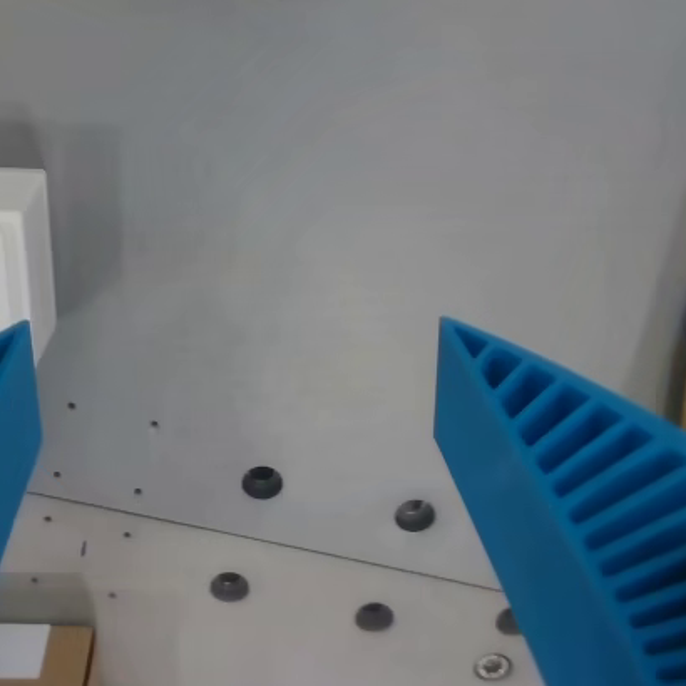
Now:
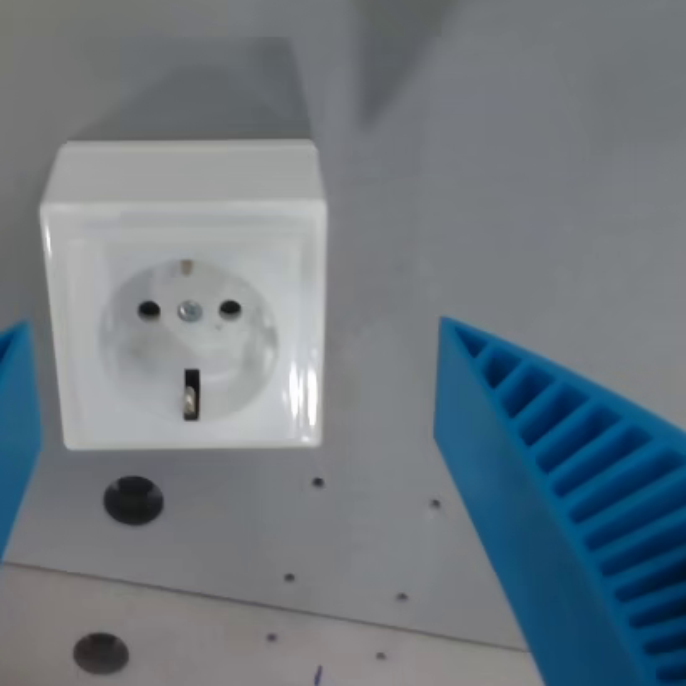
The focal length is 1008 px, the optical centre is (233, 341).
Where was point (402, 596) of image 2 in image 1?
[138, 490]
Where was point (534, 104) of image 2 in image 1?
[189, 151]
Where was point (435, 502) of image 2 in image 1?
[154, 423]
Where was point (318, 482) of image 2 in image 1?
[72, 406]
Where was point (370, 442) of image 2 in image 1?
[105, 378]
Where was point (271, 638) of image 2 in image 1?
[47, 519]
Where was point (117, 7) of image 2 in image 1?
out of view
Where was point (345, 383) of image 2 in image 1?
[83, 336]
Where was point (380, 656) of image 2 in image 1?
[127, 535]
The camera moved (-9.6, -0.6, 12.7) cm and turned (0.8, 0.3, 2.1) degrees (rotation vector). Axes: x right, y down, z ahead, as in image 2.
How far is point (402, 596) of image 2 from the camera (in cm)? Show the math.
Same point in image 1: (138, 490)
Lens distortion: small
Corrected for the turn = (138, 490) rotated by (-0.8, -0.3, -2.1) degrees = (138, 508)
Parallax in x = 138 − 402 = -264 px
Pixels from centre = 138 − 233 = -95 px
Depth = (focal length × move right − pixels from centre × move ahead) ÷ parallax = (1008 × (-9.6) − (-95) × 12.7) ÷ (-264) = (-9676.8 − (-1206.5)) ÷ (-264) = -8470.3 ÷ (-264) = 32.1 cm
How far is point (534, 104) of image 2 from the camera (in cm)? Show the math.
Same point in image 1: (189, 151)
Lens distortion: small
Corrected for the turn = (189, 151) rotated by (-0.8, -0.3, -2.1) degrees = (177, 167)
Parallax in x = 177 − 534 = -357 px
Pixels from centre = 177 − 233 = -56 px
Depth = (focal length × move right − pixels from centre × move ahead) ÷ parallax = (1008 × (-9.6) − (-56) × 12.7) ÷ (-357) = (-9676.8 − (-711.2)) ÷ (-357) = -8965.6 ÷ (-357) = 25.1 cm
